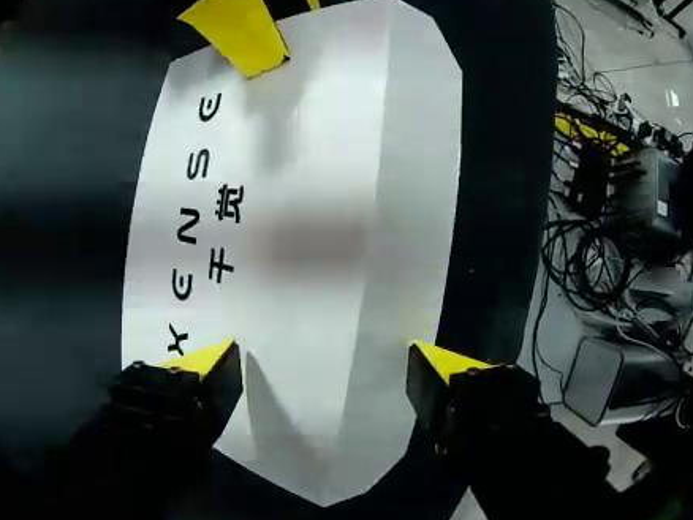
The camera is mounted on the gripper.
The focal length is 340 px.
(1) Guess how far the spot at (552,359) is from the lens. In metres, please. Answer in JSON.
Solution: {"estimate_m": 0.829}
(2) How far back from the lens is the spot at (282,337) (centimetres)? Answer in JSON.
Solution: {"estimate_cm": 10.7}
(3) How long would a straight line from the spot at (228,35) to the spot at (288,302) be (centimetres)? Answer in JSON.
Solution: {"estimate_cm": 9.3}
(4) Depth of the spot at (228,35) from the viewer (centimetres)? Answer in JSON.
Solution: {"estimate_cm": 8.9}
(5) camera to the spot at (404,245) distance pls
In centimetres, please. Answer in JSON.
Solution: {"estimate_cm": 10.9}
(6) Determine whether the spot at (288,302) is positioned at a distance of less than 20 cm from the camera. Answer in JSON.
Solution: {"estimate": true}
